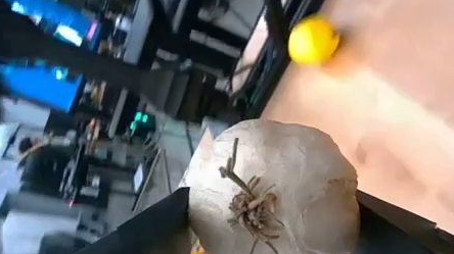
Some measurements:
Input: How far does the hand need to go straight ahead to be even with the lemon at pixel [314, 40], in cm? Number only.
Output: 31.8
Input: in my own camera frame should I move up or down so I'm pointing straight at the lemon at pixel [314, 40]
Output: up
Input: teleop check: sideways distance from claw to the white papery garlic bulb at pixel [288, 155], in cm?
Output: right 0.1
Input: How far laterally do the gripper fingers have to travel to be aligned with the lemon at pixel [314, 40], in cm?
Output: right 7.4
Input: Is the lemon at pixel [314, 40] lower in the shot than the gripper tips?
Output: no
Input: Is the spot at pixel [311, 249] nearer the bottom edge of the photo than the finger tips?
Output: yes
